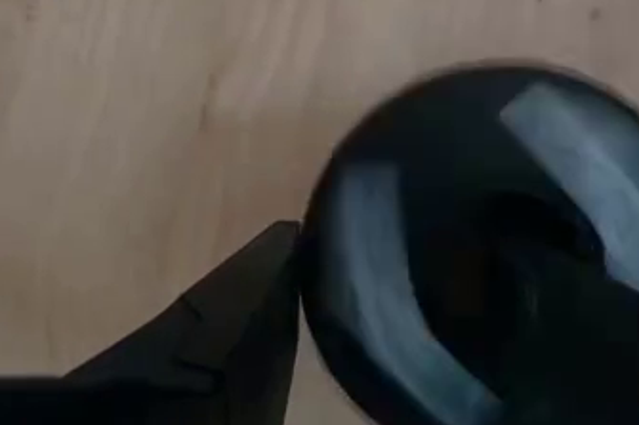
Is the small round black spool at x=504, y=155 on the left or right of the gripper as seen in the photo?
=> To grasp the small round black spool, the jaws have to slide right.
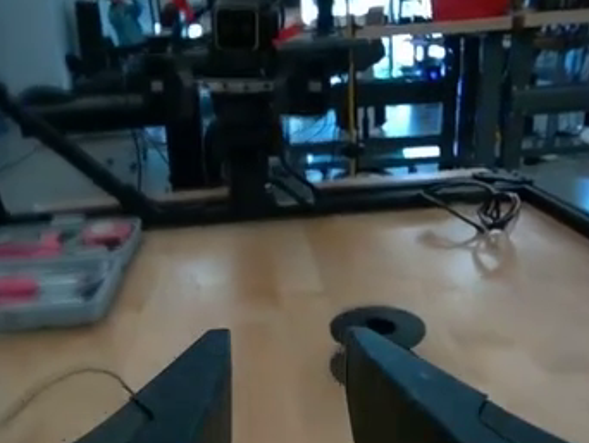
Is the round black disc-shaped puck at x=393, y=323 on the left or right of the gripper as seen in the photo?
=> To grasp the round black disc-shaped puck at x=393, y=323, the jaws have to slide right.
